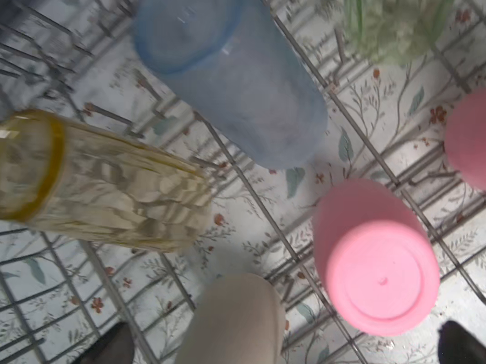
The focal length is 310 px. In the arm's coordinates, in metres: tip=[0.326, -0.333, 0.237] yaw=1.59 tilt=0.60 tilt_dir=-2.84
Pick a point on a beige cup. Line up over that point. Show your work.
Beige cup: at (231, 347)
Spot straight below the gripper: (325, 241)
Gap right in the image ≈ -0.052 m
Gap up in the image ≈ -0.046 m
Image right, in the arm's axes = (cos(yaw), sin(yaw)) = (cos(1.59), sin(1.59)) = (-0.019, 1.000)
Image up, in the arm's axes = (-sin(yaw), cos(yaw)) = (-1.000, -0.019)
Move = gap right × image right + gap up × image up = -0.052 × (-0.019, 1.000) + (-0.046) × (-1.000, -0.019) = (0.047, -0.051) m
Goal = tip + move = (0.326, -0.333) + (0.047, -0.051) = (0.373, -0.384) m
Distance to move = √(0.047² + (-0.051)²) = 0.069 m
Lined up to begin with (within 0.02 m)? 0.069 ≥ 0.02, so no
